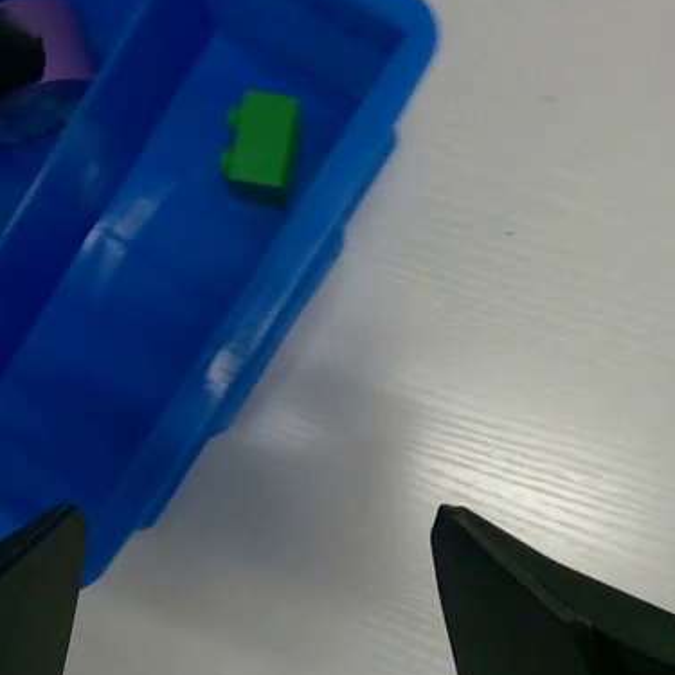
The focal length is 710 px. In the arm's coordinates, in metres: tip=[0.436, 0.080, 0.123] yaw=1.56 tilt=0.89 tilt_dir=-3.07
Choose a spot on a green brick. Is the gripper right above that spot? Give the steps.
Green brick: pixel (260, 161)
Where the gripper would land: (296, 484)
Gap right in the image ~ -0.009 m
Gap up in the image ~ 0.116 m
Image right, in the arm's axes = (cos(yaw), sin(yaw)) = (cos(1.56), sin(1.56)) = (0.011, 1.000)
Image up, in the arm's axes = (-sin(yaw), cos(yaw)) = (-1.000, 0.011)
Move = gap right * image right + gap up * image up = -0.009 * (0.011, 1.000) + 0.116 * (-1.000, 0.011) = (-0.116, -0.008) m
Target = tip + move = (0.436, 0.080) + (-0.116, -0.008) = (0.320, 0.072) m
Length of the move = sqrt((-0.116)**2 + (-0.008)**2) = 0.116 m
Lined up (within 0.02 m)? 0.116 >= 0.02, so no
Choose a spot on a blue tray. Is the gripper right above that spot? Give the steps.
Blue tray: pixel (27, 323)
Where the gripper would land: (296, 484)
Gap right in the image ~ -0.106 m
Gap up in the image ~ 0.065 m
Image right, in the arm's axes = (cos(yaw), sin(yaw)) = (cos(1.56), sin(1.56)) = (0.011, 1.000)
Image up, in the arm's axes = (-sin(yaw), cos(yaw)) = (-1.000, 0.011)
Move = gap right * image right + gap up * image up = -0.106 * (0.011, 1.000) + 0.065 * (-1.000, 0.011) = (-0.066, -0.105) m
Target = tip + move = (0.436, 0.080) + (-0.066, -0.105) = (0.370, -0.025) m
Length of the move = sqrt((-0.066)**2 + (-0.105)**2) = 0.124 m
Lined up (within 0.02 m)? 0.124 >= 0.02, so no
